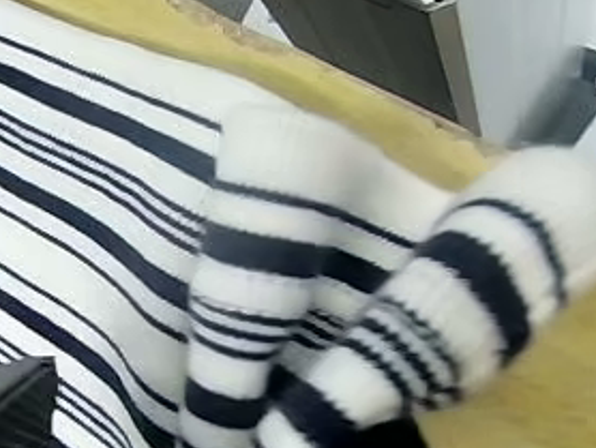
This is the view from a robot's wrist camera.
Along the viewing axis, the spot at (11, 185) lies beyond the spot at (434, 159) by 38 mm.
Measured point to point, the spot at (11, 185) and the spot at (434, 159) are 90 mm apart.
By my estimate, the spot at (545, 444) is 101 mm from the camera.
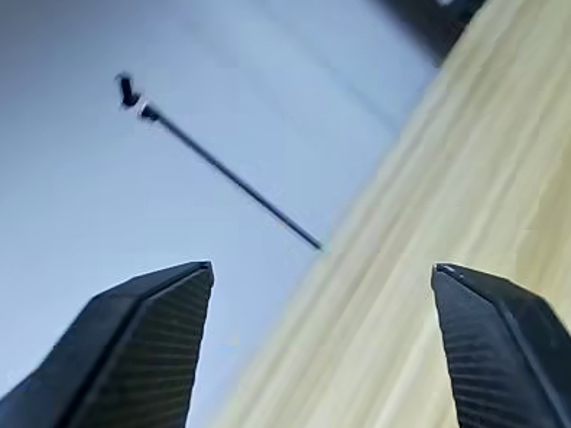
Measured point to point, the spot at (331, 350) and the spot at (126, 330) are 490 mm apart.
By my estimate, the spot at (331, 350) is 524 mm from the camera.
